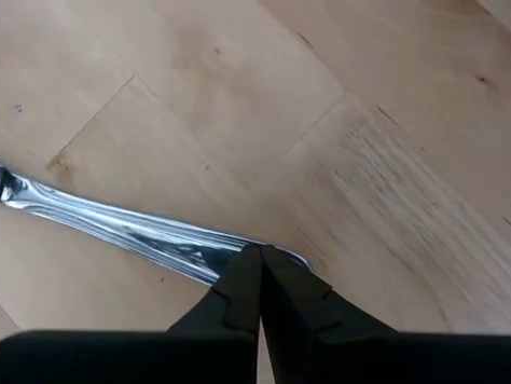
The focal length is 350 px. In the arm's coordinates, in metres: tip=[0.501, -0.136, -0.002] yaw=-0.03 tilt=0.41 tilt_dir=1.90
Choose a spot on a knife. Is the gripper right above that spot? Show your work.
Knife: at (86, 220)
Spot straight below the gripper: (260, 253)
Offset right in the picture ≈ -0.058 m
Offset up in the picture ≈ 0.010 m
Picture right, in the arm's axes = (cos(yaw), sin(yaw)) = (cos(-0.03), sin(-0.03)) = (1.000, -0.030)
Picture up, in the arm's axes = (-sin(yaw), cos(yaw)) = (0.030, 1.000)
Move = offset right * picture right + offset up * picture up = -0.058 * (1.000, -0.030) + 0.010 * (0.030, 1.000) = (-0.058, 0.012) m
Target = tip + move = (0.501, -0.136) + (-0.058, 0.012) = (0.443, -0.124) m
Distance to move = sqrt((-0.058)^2 + 0.012^2) = 0.059 m
Lined up (within 0.02 m)? 0.059 >= 0.02, so no
